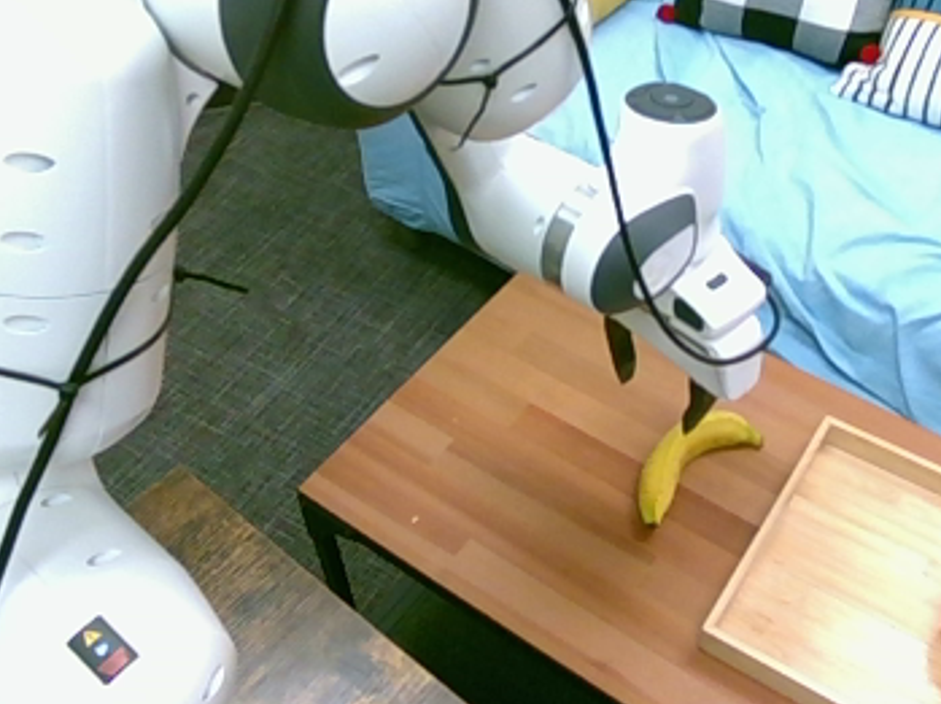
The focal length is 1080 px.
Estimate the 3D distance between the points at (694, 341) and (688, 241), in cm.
13.9
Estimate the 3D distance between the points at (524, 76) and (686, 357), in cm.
42.3
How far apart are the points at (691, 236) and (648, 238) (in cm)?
5.6
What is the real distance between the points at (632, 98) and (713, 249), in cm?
14.8
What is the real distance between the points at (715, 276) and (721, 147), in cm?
11.4
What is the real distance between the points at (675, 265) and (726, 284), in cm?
8.7
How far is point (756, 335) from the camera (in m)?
0.891
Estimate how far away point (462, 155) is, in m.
0.758
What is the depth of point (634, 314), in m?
0.969
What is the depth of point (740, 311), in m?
0.866
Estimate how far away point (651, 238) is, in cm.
76.5
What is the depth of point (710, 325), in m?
0.858
